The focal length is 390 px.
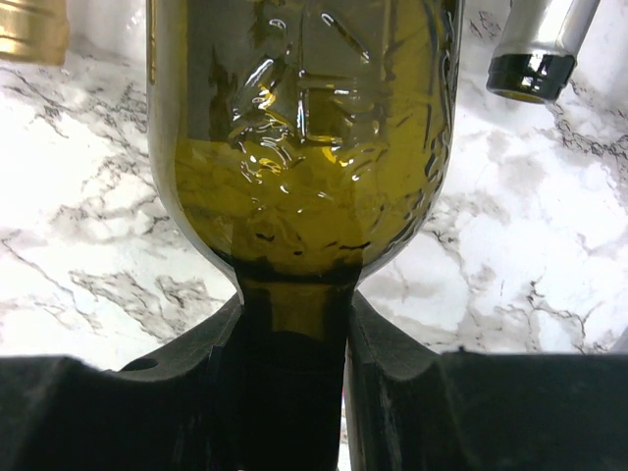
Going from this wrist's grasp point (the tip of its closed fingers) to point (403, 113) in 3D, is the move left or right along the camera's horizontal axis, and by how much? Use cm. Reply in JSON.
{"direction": "right", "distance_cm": 2.2}

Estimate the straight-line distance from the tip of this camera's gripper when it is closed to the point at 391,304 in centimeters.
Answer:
9.1

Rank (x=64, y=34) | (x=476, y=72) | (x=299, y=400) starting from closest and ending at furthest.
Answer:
(x=299, y=400), (x=64, y=34), (x=476, y=72)

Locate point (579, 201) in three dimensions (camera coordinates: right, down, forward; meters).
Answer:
(0.152, -0.021, 0.221)

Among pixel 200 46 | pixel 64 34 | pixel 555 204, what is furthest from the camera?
pixel 555 204

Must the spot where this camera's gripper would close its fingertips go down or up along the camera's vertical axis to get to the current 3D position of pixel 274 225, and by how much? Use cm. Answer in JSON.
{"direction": "up", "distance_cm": 2.2}

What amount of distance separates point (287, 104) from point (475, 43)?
0.517 ft

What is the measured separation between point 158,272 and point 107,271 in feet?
0.080

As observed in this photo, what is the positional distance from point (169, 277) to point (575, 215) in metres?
0.231

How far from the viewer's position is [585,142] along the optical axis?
0.209m

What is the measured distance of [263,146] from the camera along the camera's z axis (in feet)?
0.225

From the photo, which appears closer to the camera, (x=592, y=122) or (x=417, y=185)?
(x=417, y=185)

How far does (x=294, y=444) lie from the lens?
0.326 ft

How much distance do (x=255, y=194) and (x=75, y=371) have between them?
0.042 metres

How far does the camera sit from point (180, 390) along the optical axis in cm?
5.6

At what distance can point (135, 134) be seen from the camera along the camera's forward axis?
6.78 inches

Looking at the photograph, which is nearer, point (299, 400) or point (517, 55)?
point (299, 400)

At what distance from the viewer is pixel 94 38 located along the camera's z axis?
158 mm

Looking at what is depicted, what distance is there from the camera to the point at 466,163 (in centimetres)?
20.2

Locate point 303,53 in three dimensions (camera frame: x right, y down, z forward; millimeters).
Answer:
(-2, -31, 65)

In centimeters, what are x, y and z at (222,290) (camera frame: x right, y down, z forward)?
(-5.0, 2.8, 20.4)

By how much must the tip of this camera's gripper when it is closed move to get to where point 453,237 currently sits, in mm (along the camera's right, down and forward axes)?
(82, -20, 66)

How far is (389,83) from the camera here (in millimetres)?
69

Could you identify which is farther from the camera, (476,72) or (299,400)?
(476,72)

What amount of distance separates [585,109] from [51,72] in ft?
0.846

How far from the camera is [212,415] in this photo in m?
0.072

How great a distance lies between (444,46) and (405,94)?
0.043 feet
